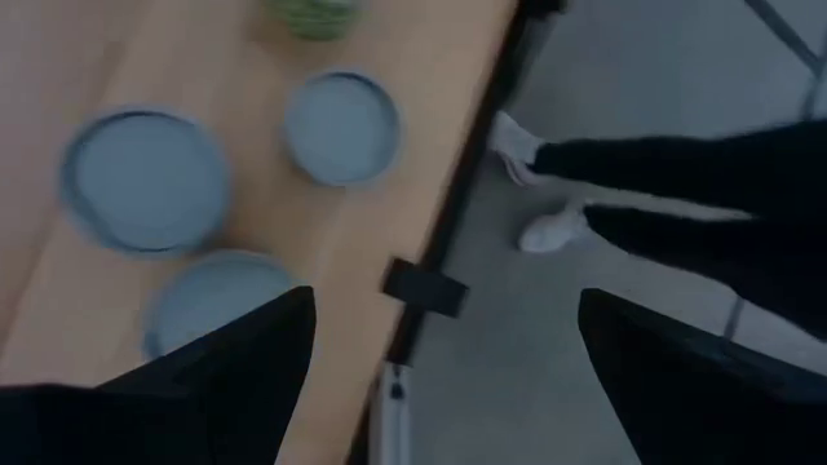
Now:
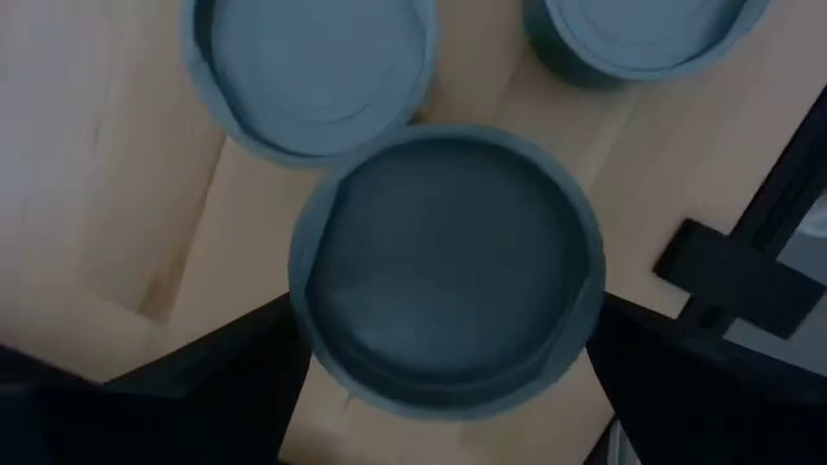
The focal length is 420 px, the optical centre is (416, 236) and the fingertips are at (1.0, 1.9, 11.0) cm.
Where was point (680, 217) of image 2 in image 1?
[389, 255]
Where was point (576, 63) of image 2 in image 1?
[312, 179]
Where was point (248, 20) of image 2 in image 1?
[107, 172]
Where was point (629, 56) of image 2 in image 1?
[340, 175]
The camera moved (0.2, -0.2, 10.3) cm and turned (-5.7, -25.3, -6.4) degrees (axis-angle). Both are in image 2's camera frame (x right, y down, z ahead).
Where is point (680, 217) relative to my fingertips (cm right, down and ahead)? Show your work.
In image 1: (389, 255)
Lens distortion: small
Without the rotation = (389, 255) rotated by (5.7, 25.3, 6.4) degrees = (583, 220)
Shift in x = 583 - 680 = -97 px
Pixels from centre = 583 - 416 = 167 px
Depth = (focal length · move right - pixels from centre · move ahead) / shift = (420 · 0.2 - 167 · 10.3) / (-97) = (84 - 1720.1) / (-97) = -1636.1 / (-97) = 16.9 cm
Right of the camera ≈ 10.8 cm
Down from the camera ≈ -0.8 cm
Offset = (right, down, depth) - fingertips = (10.8, -0.8, 16.9) - (1.0, 1.9, 11.0) = (9.8, -2.7, 5.9) cm
Would the fingertips close on that exact spot? no
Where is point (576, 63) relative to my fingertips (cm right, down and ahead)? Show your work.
In image 1: (312, 179)
Lens distortion: small
Without the rotation = (312, 179) rotated by (5.7, 25.3, 6.4) degrees = (510, 135)
Shift in y = 135 - 63 = 72 px
Pixels from centre = 135 - 236 = -101 px
Depth = (focal length · move down - pixels from centre · move ahead) / shift = (420 · (-0.2) - (-101) · 10.3) / 72 = (-84 - (-1040.3)) / 72 = 956.3 / 72 = 13.3 cm
Right of the camera = (x - centre x) · depth / focal length = (576 - 416) · 13.3 / 420 = 5.1 cm
Down from the camera = (y - centre y) · depth / focal length = (63 - 236) · 13.3 / 420 = -5.5 cm
Offset = (right, down, depth) - fingertips = (5.1, -5.5, 13.3) - (1.0, 1.9, 11.0) = (4.1, -7.4, 2.3) cm
Would the fingertips close on that exact spot? no
